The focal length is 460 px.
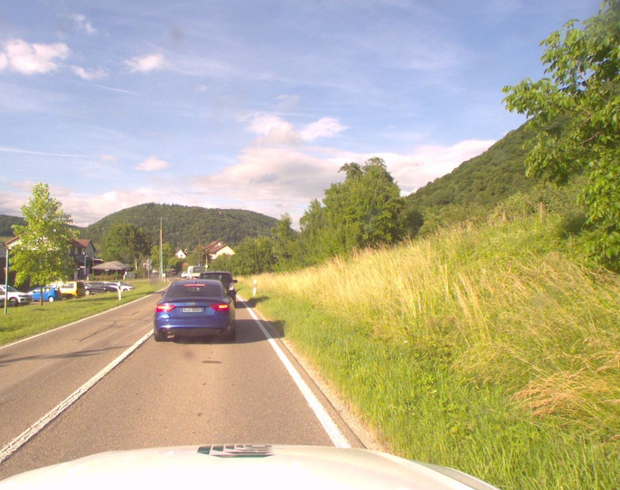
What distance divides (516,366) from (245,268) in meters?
61.3

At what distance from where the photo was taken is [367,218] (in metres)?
36.6

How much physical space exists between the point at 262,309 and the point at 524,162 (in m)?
10.8

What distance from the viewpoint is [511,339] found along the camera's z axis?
21.7ft

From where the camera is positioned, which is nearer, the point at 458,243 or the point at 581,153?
the point at 581,153

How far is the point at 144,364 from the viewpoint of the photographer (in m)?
7.18

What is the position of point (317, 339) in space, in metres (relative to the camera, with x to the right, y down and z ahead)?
(0.07, 1.86, 9.17)

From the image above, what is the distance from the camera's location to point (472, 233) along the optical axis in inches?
671

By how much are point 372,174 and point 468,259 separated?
28632mm

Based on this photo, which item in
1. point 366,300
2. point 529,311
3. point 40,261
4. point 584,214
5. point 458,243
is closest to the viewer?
point 529,311

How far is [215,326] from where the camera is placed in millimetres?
9142

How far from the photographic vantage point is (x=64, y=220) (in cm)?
2811

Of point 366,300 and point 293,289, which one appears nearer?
point 366,300

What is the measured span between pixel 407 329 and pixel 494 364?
4530 mm

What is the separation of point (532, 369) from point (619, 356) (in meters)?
1.08

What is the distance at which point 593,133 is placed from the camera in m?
9.50

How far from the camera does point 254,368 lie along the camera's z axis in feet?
23.5

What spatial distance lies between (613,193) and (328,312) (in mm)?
7410

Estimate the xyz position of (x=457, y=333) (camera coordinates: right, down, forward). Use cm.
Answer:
(214, 134, 741)

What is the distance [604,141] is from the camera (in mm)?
9366

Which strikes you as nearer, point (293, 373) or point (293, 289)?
point (293, 373)

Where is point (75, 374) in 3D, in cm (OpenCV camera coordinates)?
(-357, 194, 633)

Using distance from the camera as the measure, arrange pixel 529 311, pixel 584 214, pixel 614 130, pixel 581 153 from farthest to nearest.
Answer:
pixel 581 153 → pixel 614 130 → pixel 584 214 → pixel 529 311
